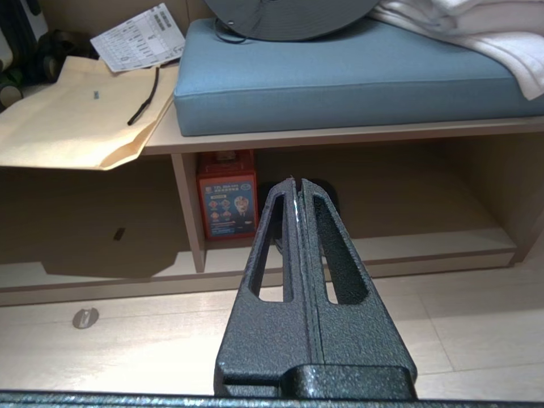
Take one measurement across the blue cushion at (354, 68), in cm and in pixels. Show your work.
Physical span ≈ 57.2 cm
Edge pixels: (178, 78), (495, 61)
Span in pixels = √((495 - 178)² + (78 - 61)²) = 317 px
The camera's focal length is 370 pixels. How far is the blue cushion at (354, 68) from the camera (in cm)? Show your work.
Depth = focal length × physical span / span in pixels = 370 × 57.2 / 317 = 66.8 cm
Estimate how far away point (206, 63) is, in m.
0.677
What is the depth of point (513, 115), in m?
0.694
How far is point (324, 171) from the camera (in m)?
1.163
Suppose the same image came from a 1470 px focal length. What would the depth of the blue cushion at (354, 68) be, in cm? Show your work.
Depth = focal length × physical span / span in pixels = 1470 × 57.2 / 317 = 265.2 cm
